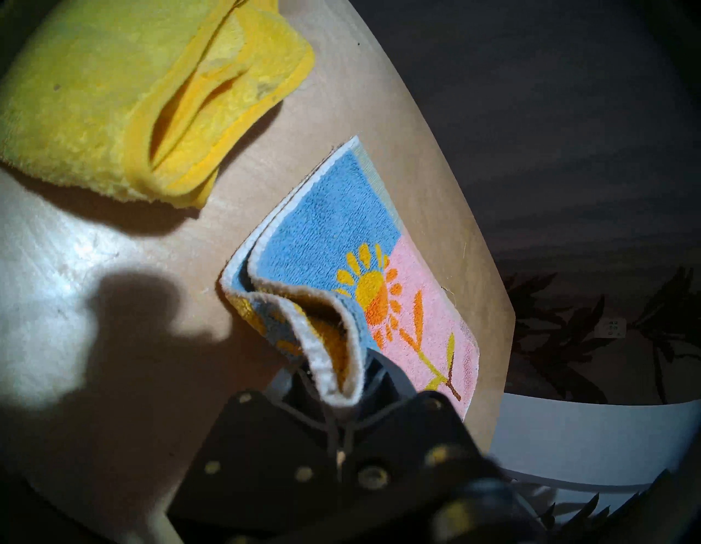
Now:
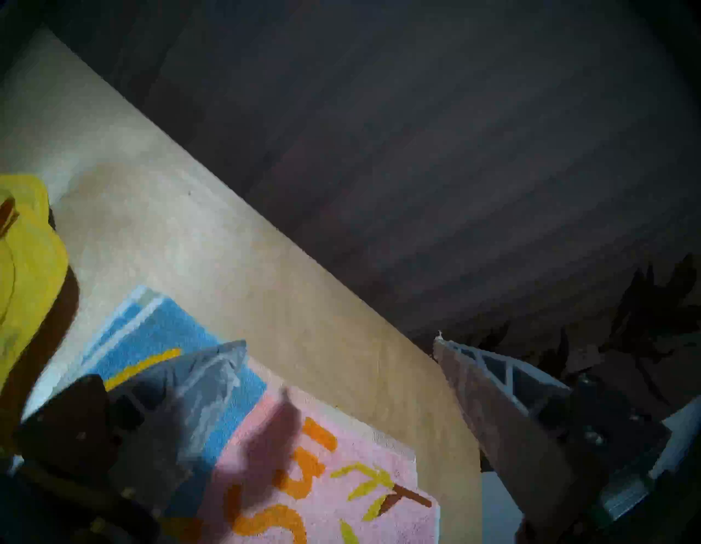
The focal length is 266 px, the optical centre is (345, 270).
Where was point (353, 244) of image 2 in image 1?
hidden
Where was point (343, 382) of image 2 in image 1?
[441, 249]
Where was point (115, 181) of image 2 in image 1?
[306, 9]
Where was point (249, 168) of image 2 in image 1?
hidden
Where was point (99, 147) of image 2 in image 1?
out of view
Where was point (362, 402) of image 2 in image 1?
[449, 271]
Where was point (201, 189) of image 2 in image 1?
[366, 41]
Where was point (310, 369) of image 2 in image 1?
[424, 226]
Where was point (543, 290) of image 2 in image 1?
[598, 253]
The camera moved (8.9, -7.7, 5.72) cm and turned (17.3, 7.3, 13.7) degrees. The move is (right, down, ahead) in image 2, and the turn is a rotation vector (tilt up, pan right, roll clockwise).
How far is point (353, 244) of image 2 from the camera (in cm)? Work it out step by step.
Same point in image 1: hidden, so can't triangulate
Depth ≈ 100.0 cm
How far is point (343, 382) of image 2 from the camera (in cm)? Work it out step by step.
Same point in image 1: (441, 249)
Lens distortion: small
Without the rotation = (441, 249) rotated by (-17.3, -7.3, -13.7) degrees = (407, 311)
Parallax in y = 311 - 382 = -71 px
Pixels from centre = 311 - 270 = 41 px
Depth = (focal length · move down - pixels from centre · move ahead) / parallax = (266 · (-7.7) - 41 · 5.72) / (-71) = (-2048.2 - 234.52) / (-71) = -2282.72 / (-71) = 32.2 cm
